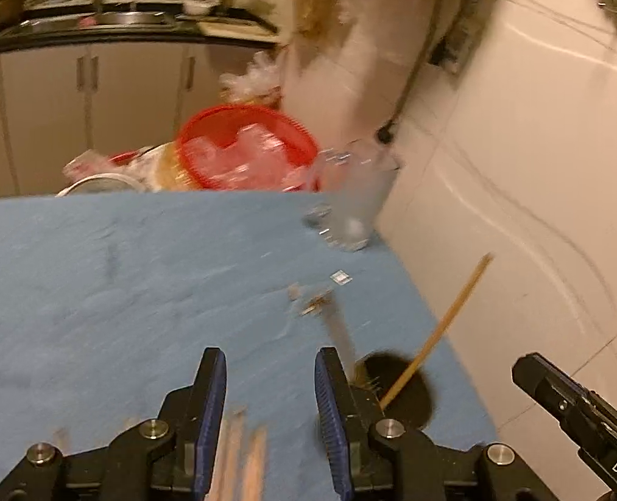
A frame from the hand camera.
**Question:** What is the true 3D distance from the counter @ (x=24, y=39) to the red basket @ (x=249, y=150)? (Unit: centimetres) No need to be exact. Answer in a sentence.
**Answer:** As the crow flies, the counter @ (x=24, y=39) to the red basket @ (x=249, y=150) is 104 cm.

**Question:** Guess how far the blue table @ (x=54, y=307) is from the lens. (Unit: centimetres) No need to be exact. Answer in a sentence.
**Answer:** The distance from the camera to the blue table @ (x=54, y=307) is 34 cm.

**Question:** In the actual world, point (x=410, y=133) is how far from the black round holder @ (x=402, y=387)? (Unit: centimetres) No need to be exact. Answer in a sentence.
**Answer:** A string stretched from point (x=410, y=133) to the black round holder @ (x=402, y=387) would measure 54 cm.

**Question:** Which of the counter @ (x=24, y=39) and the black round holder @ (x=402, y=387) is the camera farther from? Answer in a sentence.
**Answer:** Seen from the camera, of the counter @ (x=24, y=39) and the black round holder @ (x=402, y=387) the further one is the counter.

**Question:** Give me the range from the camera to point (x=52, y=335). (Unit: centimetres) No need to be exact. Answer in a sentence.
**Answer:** The z-distance from the camera to point (x=52, y=335) is 32 cm.

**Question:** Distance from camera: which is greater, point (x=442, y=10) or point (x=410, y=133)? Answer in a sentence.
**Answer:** In terms of distance to the camera, between point (x=442, y=10) and point (x=410, y=133) the larger belongs to point (x=410, y=133).

